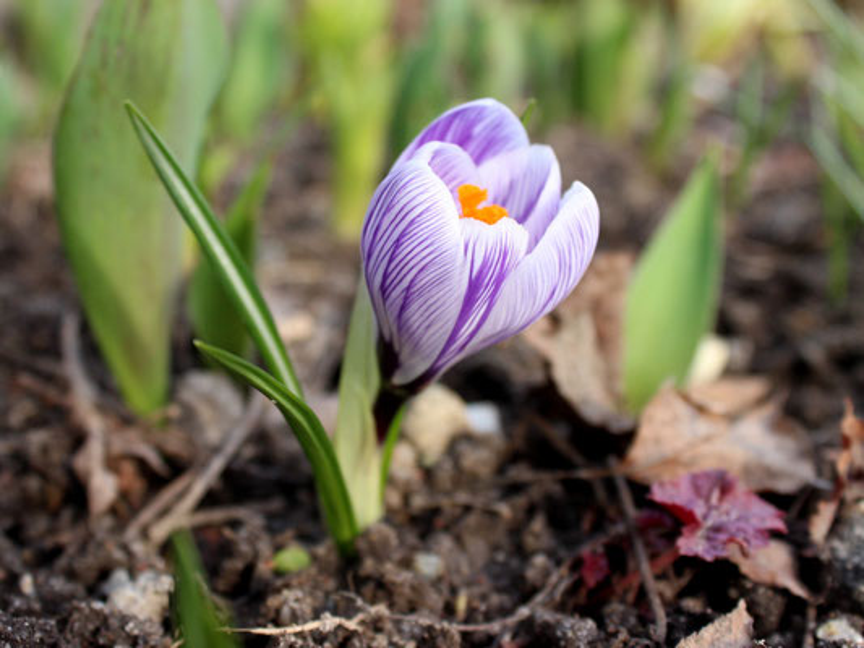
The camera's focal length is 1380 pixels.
The Euclidean distance from the purple and white striped petal at (414, 264) to the green leaf at (218, 251) measures 3.9 cm.
In this image, the depth of the purple and white striped petal at (414, 264) is roughly 22.4 cm.
Tip to tip, the blurred green foliage at (673, 289) measures about 6.1 cm.
